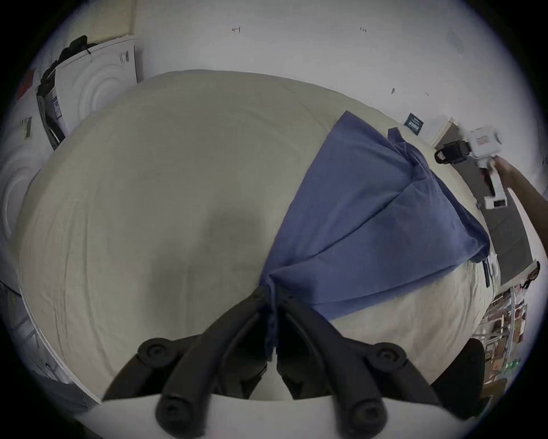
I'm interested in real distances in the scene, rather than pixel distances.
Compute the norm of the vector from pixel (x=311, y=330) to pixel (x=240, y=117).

12.1 inches

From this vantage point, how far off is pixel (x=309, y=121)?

11.2 inches

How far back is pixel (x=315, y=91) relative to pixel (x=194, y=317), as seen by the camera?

16.5 inches

